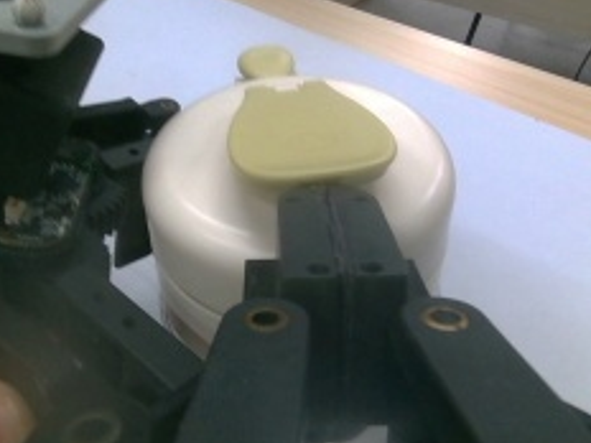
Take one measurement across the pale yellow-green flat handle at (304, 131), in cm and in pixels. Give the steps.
Real size ≈ 3.3 cm
Edge pixels: (227, 138), (384, 125)
Size in pixels = √((384 − 227)² + (138 − 125)²) = 158 px
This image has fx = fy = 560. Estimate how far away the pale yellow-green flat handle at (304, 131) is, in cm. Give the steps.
Depth = focal length × real size / size in pixels = 560 × 3.3 / 158 = 11.7 cm
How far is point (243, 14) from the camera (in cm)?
46.8
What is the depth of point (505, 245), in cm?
26.4
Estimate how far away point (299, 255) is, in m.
0.08
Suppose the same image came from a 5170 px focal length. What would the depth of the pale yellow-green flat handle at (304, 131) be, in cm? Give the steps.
Depth = focal length × real size / size in pixels = 5170 × 3.3 / 158 = 108.0 cm
